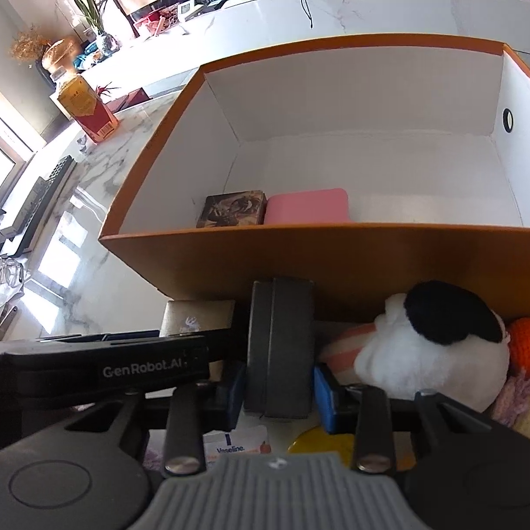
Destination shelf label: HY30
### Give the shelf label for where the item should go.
HY30

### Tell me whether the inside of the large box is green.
No, the inside of the large box is white.

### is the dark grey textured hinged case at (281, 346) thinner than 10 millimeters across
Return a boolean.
False

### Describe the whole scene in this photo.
A robotic gripper labelled GenRobot.AI is working near an open box with a white interior and a brown exterior, which has a pink item and a dark patterned item inside. Below the box are assorted objects, including a white plush toy with a black patch. Behind it is a glossy marble-patterned surface with a keyboard, a carton and some plants.

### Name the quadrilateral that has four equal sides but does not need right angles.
It is called a rhombus.

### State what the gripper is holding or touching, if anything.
The gripper is holding a dark grey rectangular case between its jaws.

